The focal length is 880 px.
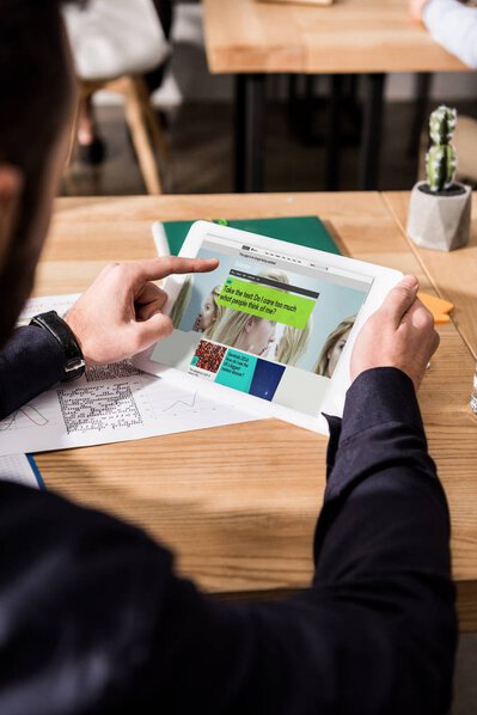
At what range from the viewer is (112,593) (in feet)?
1.65

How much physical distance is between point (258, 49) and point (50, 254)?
985mm

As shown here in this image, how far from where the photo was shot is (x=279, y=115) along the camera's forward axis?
13.5 feet

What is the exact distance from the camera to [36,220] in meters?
0.54

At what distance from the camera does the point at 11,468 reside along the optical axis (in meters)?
0.90

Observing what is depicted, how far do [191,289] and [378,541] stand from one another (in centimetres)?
46

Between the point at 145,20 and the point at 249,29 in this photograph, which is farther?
the point at 145,20

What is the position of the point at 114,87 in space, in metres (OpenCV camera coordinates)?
(-0.43, -0.92, 3.01)

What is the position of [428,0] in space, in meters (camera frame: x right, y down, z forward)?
(0.47, -0.89, 2.18)

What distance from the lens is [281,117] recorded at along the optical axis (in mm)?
4094

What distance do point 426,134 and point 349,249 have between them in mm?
1146

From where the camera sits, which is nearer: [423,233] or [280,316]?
[280,316]

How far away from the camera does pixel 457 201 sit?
1.34 m

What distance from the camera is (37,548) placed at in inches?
20.3

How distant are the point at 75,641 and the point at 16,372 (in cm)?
54

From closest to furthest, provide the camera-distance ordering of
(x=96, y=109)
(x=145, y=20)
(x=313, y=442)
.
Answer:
(x=313, y=442) → (x=145, y=20) → (x=96, y=109)

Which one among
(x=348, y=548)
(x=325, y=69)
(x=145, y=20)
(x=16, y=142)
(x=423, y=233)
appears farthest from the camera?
(x=145, y=20)

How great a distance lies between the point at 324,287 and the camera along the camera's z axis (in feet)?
3.38

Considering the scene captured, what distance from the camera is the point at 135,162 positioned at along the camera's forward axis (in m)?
3.62

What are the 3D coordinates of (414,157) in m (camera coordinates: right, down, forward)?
(0.73, -0.83, 3.65)

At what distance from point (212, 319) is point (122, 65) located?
2.03m

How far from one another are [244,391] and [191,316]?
123mm
